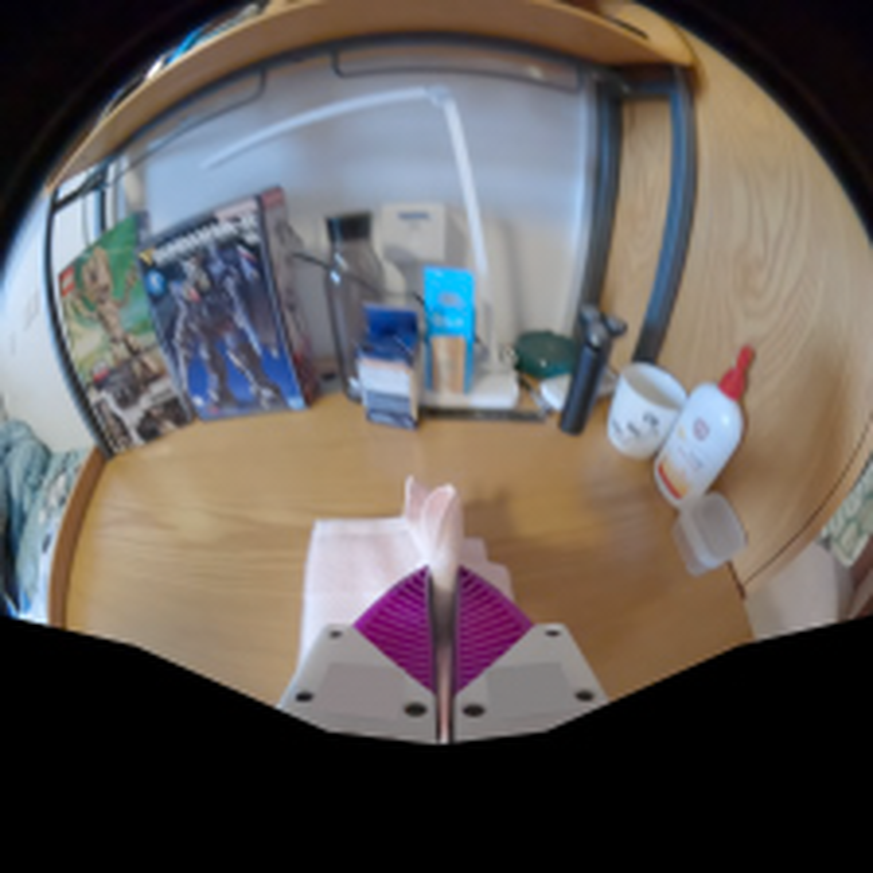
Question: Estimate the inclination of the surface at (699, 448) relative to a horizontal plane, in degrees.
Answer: 88

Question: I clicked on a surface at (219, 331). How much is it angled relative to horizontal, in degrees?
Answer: 87

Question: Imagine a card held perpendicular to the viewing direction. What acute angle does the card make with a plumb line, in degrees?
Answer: 44

